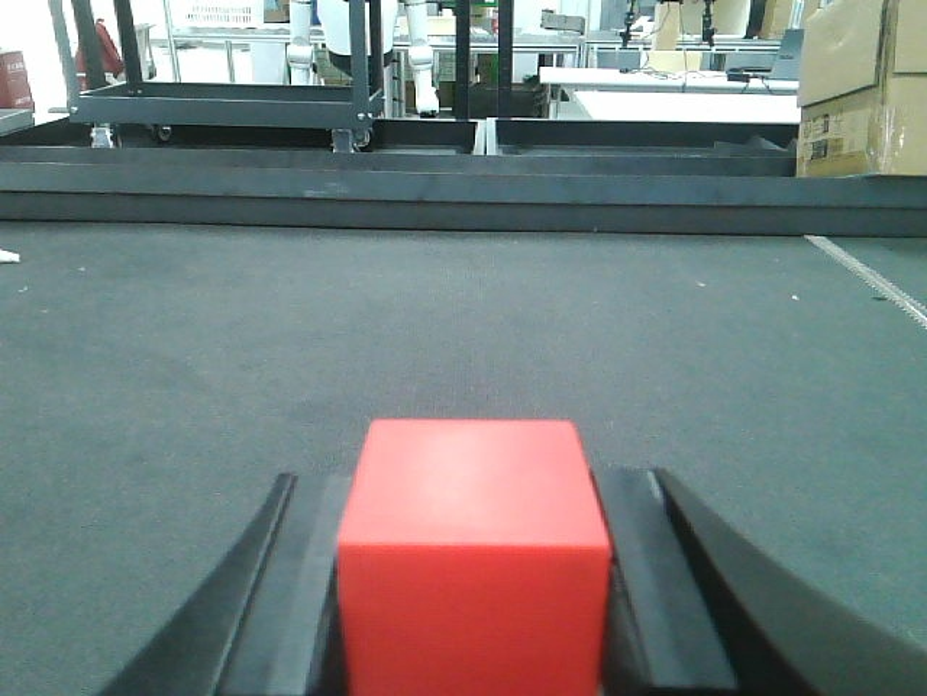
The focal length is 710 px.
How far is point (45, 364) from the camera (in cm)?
62.1
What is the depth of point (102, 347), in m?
0.650
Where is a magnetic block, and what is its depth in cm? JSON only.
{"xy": [472, 558], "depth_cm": 8.7}
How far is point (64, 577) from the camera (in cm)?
40.4
